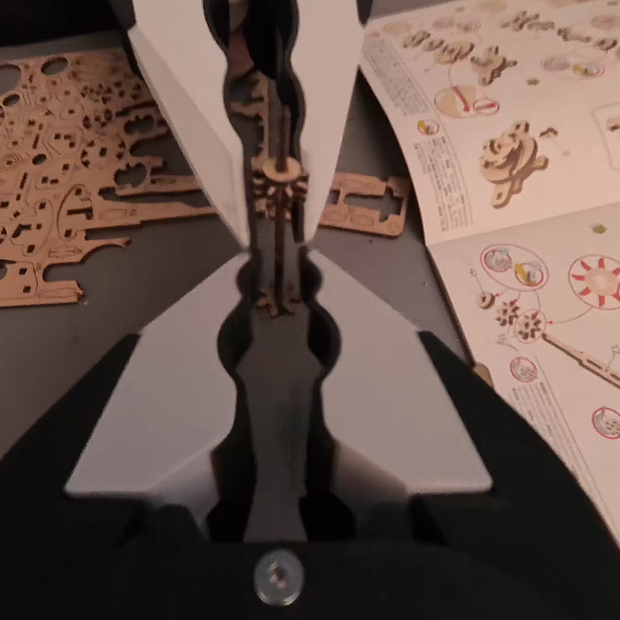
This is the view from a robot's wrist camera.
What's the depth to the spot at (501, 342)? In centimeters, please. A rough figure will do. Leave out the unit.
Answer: 16
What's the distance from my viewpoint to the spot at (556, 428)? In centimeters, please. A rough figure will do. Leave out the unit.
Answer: 15
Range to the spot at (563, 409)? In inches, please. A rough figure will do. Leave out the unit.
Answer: 6
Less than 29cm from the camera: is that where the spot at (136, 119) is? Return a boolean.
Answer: True
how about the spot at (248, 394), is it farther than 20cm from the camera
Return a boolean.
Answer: False
